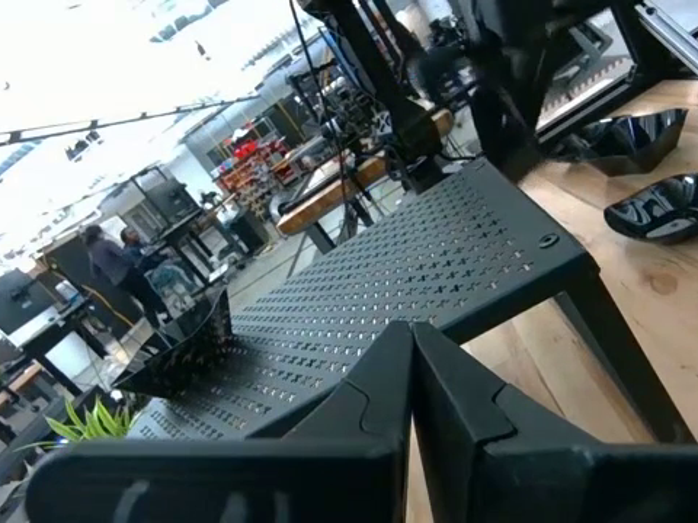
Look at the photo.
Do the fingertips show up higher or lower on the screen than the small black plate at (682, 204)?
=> lower
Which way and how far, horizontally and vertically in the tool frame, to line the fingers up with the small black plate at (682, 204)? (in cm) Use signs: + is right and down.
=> 23.5, 2.5
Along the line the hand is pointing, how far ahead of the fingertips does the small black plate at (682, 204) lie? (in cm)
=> 27.3
